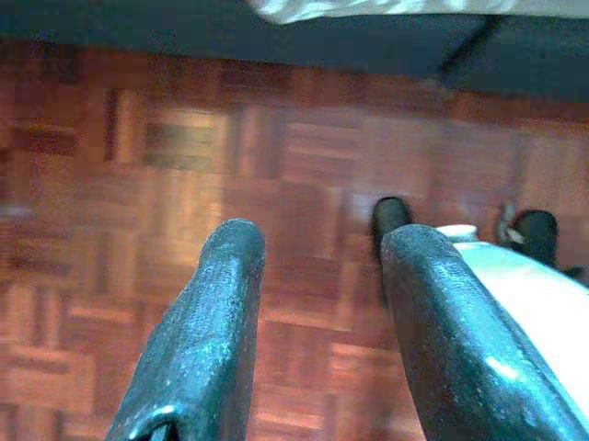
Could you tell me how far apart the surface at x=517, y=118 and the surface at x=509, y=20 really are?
29 cm
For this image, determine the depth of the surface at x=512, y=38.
41 cm
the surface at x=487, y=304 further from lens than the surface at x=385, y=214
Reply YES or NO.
NO
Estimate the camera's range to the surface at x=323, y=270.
66 cm
